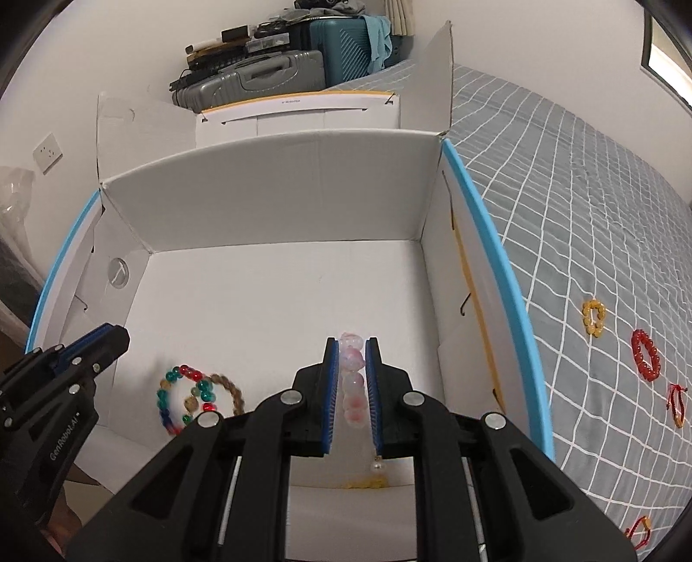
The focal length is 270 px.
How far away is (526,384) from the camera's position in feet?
0.264

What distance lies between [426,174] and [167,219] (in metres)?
0.253

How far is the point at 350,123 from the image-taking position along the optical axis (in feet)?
1.159

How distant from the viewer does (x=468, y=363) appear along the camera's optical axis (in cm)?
13.9

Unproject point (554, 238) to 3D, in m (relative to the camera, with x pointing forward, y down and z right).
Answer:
(0.283, -0.059, 0.273)

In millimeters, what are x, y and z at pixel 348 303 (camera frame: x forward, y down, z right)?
(224, 18, -4)

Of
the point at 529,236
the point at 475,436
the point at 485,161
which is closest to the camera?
the point at 475,436

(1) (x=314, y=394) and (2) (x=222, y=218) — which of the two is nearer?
(1) (x=314, y=394)

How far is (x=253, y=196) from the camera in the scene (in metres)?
0.210

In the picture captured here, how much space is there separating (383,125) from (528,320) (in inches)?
14.47

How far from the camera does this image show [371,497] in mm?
139

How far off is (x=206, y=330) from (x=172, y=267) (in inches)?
3.98

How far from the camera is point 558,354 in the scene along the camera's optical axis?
7.47 inches

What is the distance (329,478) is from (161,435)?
0.492 feet

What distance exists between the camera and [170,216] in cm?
21.9

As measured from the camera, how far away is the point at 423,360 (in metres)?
0.195

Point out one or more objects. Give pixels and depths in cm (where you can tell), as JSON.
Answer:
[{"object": "brown bead bracelet", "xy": [232, 389]}, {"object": "pink bracelet", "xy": [353, 381]}, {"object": "yellow bracelet", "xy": [594, 318]}, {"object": "white box", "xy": [277, 182], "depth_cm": 20.0}, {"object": "grey checked bed", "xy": [584, 216]}, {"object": "red cord bracelet", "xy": [676, 400]}]

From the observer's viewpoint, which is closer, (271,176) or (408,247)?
(271,176)
